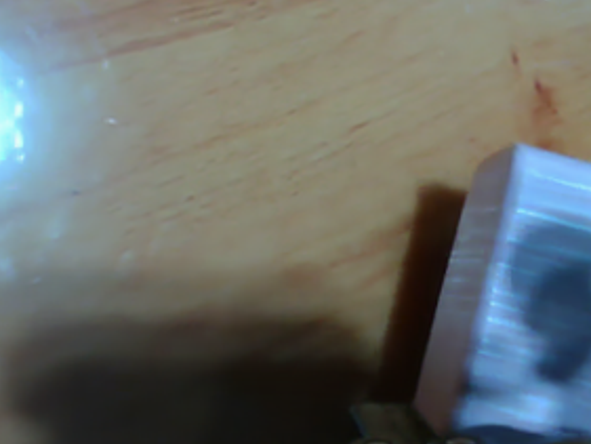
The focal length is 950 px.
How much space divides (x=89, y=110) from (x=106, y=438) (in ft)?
0.293

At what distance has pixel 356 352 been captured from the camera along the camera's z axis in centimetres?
27.8

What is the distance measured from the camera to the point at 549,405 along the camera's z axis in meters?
0.202

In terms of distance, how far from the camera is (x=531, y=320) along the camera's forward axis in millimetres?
202

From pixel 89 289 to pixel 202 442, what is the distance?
2.11 inches

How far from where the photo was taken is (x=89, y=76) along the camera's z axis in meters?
0.254

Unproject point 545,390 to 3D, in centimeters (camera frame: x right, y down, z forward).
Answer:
(5.1, 3.5, 20.2)

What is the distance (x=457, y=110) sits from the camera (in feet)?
0.942

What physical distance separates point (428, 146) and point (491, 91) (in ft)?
0.087

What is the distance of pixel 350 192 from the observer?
0.909 ft

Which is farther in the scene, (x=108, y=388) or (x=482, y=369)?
(x=108, y=388)

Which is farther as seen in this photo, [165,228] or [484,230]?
[165,228]

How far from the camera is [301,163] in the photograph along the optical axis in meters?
0.273

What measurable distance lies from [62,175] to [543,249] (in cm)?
12.6

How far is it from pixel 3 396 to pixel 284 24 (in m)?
0.129

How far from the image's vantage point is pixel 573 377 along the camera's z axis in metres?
0.203

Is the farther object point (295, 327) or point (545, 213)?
point (295, 327)

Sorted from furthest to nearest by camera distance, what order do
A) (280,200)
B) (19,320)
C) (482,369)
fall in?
(280,200) → (19,320) → (482,369)

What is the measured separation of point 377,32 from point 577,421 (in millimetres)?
128

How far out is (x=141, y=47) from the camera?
259mm

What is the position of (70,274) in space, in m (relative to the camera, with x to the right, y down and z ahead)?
(-0.061, 0.014, 0.253)

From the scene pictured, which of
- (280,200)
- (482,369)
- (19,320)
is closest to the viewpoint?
(482,369)

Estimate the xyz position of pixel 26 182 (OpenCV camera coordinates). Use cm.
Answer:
(-7.2, -1.1, 25.0)
